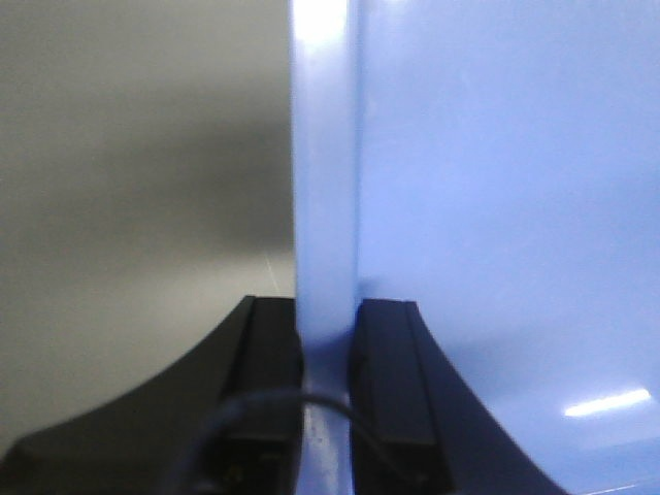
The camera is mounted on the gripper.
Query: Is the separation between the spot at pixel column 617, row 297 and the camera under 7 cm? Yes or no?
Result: No.
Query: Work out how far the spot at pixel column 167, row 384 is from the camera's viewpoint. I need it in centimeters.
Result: 7.6 cm.
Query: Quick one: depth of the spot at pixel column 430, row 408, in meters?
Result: 0.076 m.
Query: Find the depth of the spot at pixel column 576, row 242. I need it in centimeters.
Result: 14.6 cm.
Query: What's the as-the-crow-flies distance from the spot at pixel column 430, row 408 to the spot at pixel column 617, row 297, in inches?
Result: 4.3 in.
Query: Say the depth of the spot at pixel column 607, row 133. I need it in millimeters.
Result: 136 mm.
